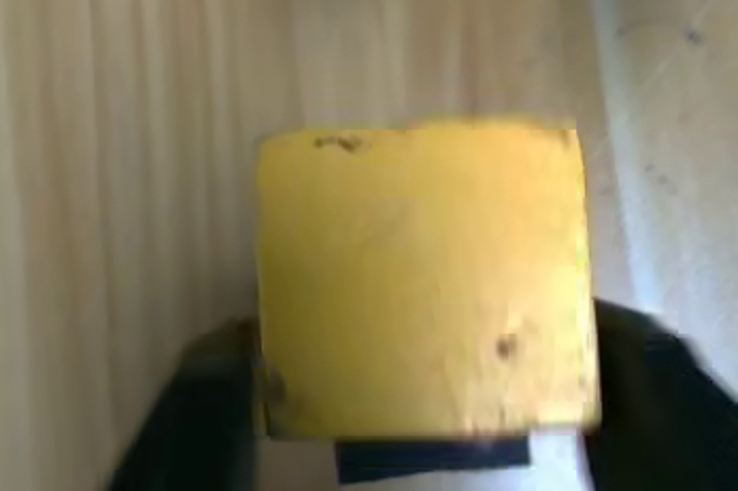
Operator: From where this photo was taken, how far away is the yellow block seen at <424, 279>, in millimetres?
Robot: 105 mm
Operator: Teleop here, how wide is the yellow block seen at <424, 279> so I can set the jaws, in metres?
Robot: 0.04 m
